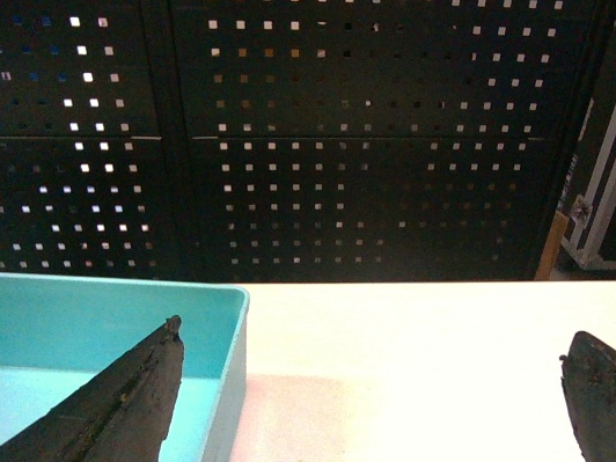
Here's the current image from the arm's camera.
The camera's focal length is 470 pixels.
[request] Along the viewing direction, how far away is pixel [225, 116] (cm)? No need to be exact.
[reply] 71 cm.
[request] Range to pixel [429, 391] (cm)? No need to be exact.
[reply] That's 41 cm.
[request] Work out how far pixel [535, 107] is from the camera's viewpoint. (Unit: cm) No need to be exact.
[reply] Somewhere near 71 cm.
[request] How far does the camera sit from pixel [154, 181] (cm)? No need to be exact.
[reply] Approximately 76 cm.
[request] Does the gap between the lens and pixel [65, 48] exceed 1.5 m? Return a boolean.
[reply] False
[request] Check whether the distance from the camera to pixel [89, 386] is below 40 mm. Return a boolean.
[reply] False
